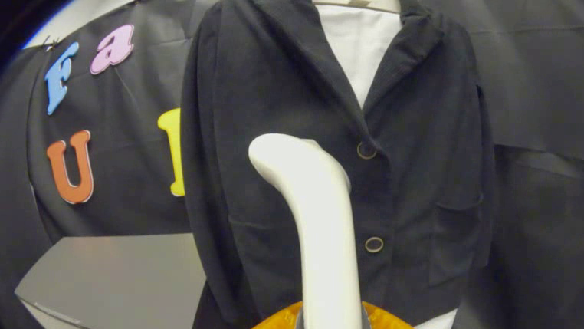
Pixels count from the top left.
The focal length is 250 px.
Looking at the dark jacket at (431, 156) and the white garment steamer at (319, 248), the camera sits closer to the white garment steamer.
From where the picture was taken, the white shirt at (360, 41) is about 0.258 m away.
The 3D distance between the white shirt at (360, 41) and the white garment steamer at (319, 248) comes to 0.273 m.
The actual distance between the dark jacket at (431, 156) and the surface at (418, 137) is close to 0.032 m.
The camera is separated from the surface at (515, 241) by 0.392 m.
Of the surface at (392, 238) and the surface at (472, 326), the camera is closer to the surface at (392, 238).
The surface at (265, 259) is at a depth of 0.264 m.
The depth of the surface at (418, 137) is 0.264 m.
